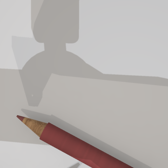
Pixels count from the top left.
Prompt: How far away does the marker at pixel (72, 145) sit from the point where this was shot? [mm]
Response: 149 millimetres.

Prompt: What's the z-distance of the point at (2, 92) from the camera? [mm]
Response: 165 millimetres.

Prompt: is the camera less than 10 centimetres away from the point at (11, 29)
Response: No.

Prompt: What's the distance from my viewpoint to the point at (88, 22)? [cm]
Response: 15.5 centimetres.

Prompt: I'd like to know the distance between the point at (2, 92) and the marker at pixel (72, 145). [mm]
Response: 67 millimetres.

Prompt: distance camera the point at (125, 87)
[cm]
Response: 15.6 centimetres.

